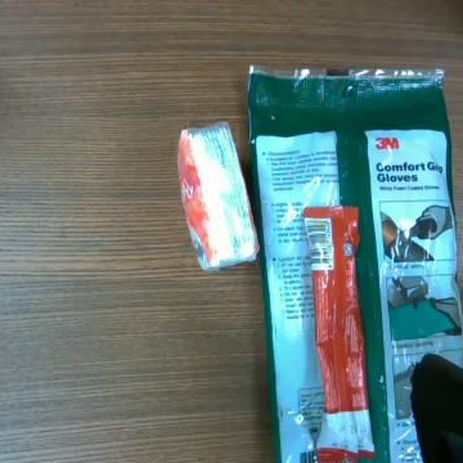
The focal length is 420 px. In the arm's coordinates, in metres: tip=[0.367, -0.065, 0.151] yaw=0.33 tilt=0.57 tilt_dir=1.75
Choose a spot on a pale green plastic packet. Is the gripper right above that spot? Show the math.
Pale green plastic packet: at (350, 147)
Going straight down, the gripper lands at: (171, 316)
Error right in the image ≈ 0.110 m
Error up in the image ≈ 0.106 m
Image right, in the arm's axes = (cos(yaw), sin(yaw)) = (cos(0.33), sin(0.33)) = (0.946, 0.324)
Image up, in the arm's axes = (-sin(yaw), cos(yaw)) = (-0.324, 0.946)
Move = error right · image right + error up · image up = 0.110 · (0.946, 0.324) + 0.106 · (-0.324, 0.946) = (0.070, 0.136) m
Goal = tip + move = (0.367, -0.065) + (0.070, 0.136) = (0.437, 0.071) m
Length of the move = √(0.070² + 0.136²) = 0.153 m
Lined up (within 0.02 m)? 0.153 ≥ 0.02, so no
